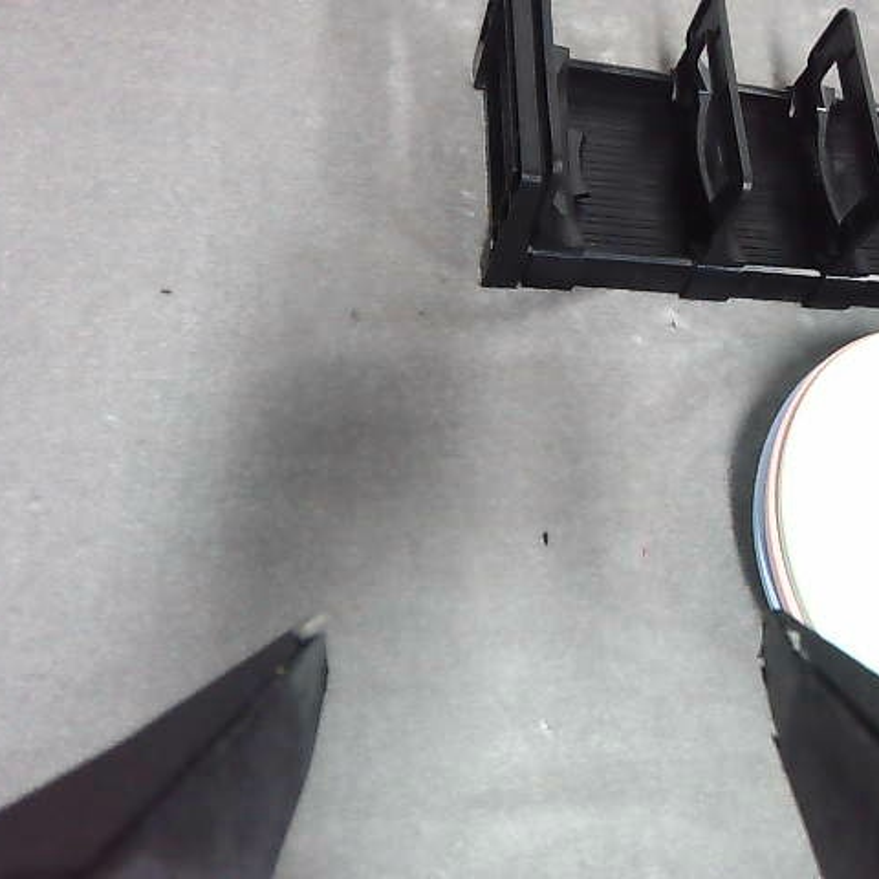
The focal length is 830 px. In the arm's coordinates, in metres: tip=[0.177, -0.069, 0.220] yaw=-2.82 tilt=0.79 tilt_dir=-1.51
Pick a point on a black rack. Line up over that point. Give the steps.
Black rack: at (698, 184)
Going straight down, the gripper lands at: (413, 733)
Gap right in the image ≈ 0.114 m
Gap up in the image ≈ 0.241 m
Image right, in the arm's axes = (cos(yaw), sin(yaw)) = (cos(-2.82), sin(-2.82)) = (-0.949, -0.316)
Image up, in the arm's axes = (-sin(yaw), cos(yaw)) = (0.316, -0.949)
Move = gap right * image right + gap up * image up = 0.114 * (-0.949, -0.316) + 0.241 * (0.316, -0.949) = (-0.032, -0.265) m
Goal = tip + move = (0.177, -0.069) + (-0.032, -0.265) = (0.145, -0.334) m
Length of the move = sqrt((-0.032)^2 + (-0.265)^2) = 0.267 m
Lined up to begin with (within 0.02 m)? 0.267 >= 0.02, so no
